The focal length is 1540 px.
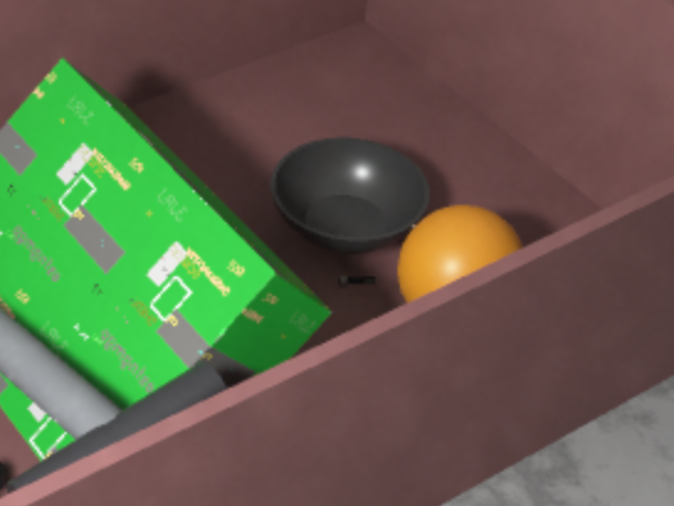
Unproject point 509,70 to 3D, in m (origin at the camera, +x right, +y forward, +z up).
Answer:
(0.118, 1.069, 0.126)

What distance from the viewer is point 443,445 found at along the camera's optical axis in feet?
2.652

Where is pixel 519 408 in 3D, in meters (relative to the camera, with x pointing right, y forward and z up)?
(0.098, 0.838, -0.084)

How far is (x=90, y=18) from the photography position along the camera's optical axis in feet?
3.318

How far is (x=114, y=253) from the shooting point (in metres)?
0.806

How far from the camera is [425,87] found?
3.704 feet

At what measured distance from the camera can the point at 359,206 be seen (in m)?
1.019

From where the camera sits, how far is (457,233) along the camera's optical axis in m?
0.900

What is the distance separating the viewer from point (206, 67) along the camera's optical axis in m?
1.109

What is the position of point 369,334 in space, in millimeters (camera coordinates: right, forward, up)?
(14, 703, -37)

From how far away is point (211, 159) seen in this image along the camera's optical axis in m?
1.048

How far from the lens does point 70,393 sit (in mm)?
729
